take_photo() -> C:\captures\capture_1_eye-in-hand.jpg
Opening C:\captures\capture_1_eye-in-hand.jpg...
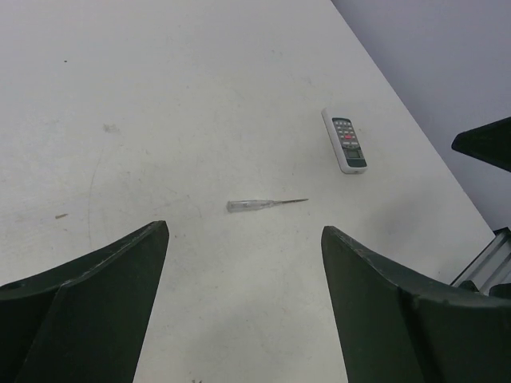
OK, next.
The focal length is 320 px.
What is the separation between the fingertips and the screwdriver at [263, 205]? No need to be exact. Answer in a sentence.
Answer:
The screwdriver at [263, 205] is 0.31 m away.
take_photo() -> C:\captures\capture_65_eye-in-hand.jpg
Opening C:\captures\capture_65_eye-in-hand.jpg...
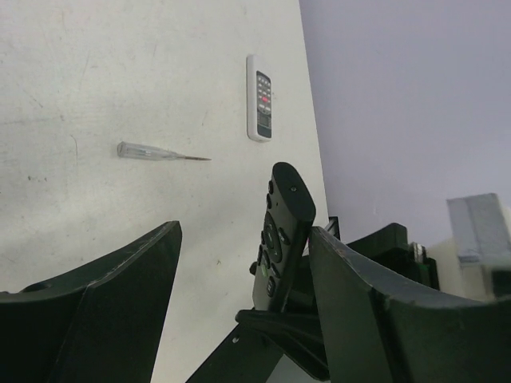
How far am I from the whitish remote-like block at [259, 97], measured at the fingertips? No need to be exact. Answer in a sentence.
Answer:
That's about 0.38 m.
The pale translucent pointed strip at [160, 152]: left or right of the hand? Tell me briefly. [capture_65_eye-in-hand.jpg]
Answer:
Should be left.
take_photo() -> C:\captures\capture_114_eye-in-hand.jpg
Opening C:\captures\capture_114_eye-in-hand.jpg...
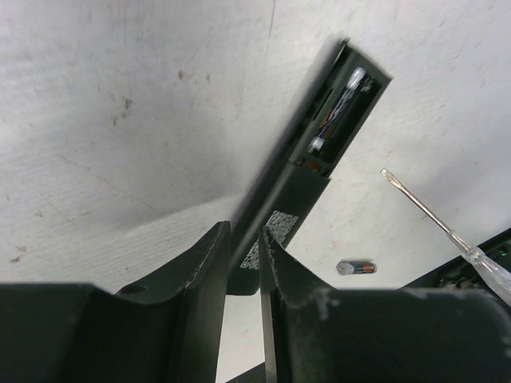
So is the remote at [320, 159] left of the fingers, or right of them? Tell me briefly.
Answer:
Right, that's it.
